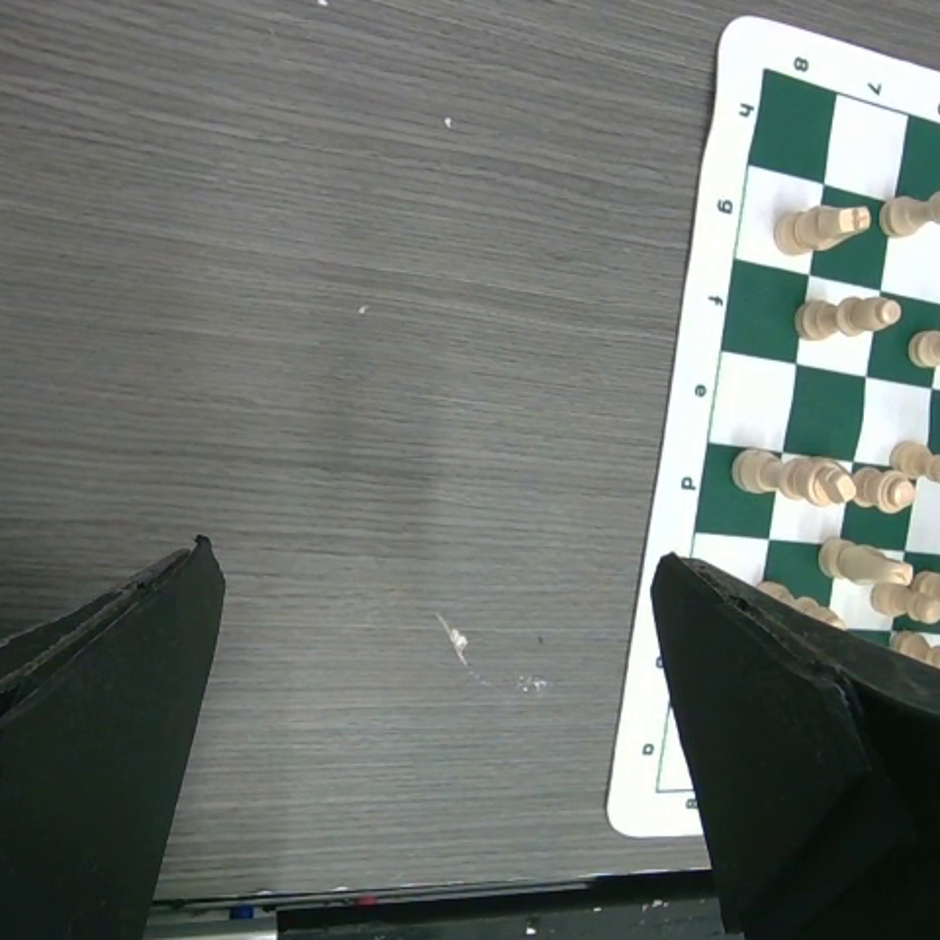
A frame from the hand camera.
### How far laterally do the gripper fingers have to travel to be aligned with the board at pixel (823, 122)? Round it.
From here, 15 cm to the right.

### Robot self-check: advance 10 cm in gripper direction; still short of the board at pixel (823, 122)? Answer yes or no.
yes

